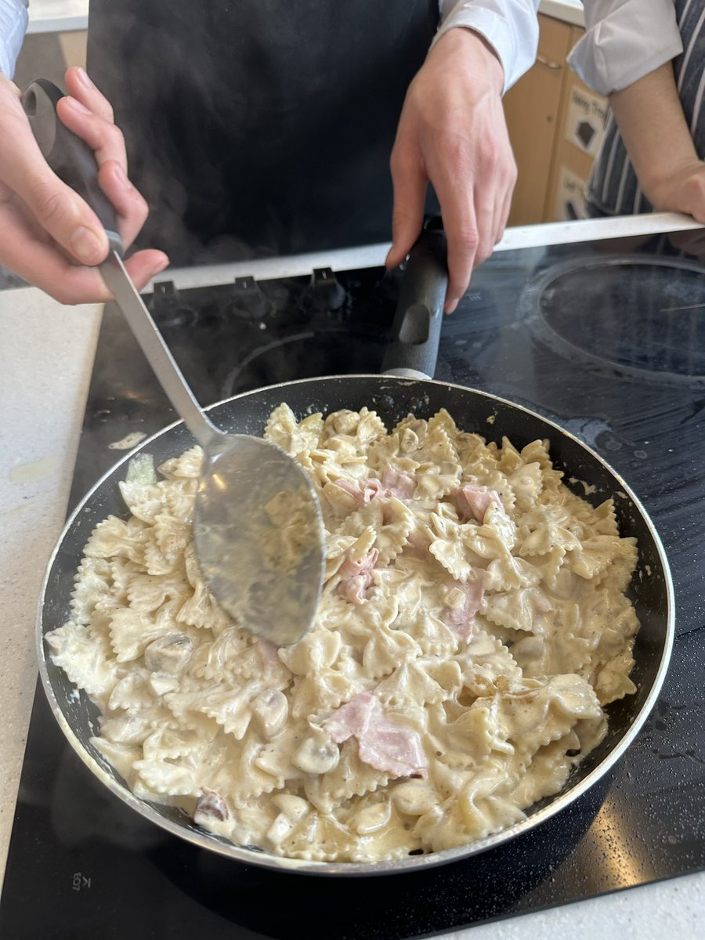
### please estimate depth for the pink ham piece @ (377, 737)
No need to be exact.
about 38 cm

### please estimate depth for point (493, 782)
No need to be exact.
about 36 cm

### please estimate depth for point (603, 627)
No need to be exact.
about 42 cm

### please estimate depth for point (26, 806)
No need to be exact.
about 37 cm

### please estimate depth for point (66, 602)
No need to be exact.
about 42 cm

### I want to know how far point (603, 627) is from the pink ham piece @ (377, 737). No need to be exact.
about 12 cm

